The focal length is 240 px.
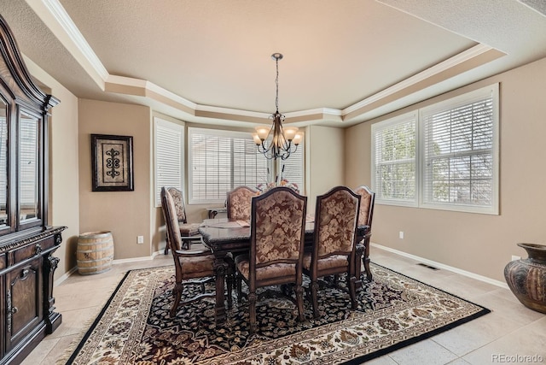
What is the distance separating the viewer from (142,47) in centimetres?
262

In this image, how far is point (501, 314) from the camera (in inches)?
88.4

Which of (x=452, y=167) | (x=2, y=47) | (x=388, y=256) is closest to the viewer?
(x=2, y=47)

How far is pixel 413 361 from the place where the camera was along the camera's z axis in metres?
1.68

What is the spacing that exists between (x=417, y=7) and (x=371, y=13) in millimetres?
407

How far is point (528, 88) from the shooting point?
265cm

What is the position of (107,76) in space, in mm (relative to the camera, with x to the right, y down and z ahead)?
(-2201, -1410, 3236)

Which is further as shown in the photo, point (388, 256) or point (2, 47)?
point (388, 256)

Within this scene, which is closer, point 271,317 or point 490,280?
point 271,317

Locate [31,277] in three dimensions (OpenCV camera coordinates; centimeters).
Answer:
(-181, 71, 182)

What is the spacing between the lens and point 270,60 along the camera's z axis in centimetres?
291

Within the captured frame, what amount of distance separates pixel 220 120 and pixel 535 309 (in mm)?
4906

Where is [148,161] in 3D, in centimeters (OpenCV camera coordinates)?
(-200, -33, 392)

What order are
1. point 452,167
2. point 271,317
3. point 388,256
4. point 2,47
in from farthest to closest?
point 388,256, point 452,167, point 271,317, point 2,47

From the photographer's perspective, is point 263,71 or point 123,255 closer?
point 263,71

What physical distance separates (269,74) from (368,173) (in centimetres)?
285

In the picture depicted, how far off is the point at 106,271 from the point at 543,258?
502cm

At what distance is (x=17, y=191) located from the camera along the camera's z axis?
168 cm

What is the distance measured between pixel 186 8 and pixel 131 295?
9.52 feet

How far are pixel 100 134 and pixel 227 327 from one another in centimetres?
331

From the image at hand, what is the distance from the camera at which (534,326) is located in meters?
2.05

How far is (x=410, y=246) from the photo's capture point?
4020 millimetres

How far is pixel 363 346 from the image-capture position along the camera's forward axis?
1819mm
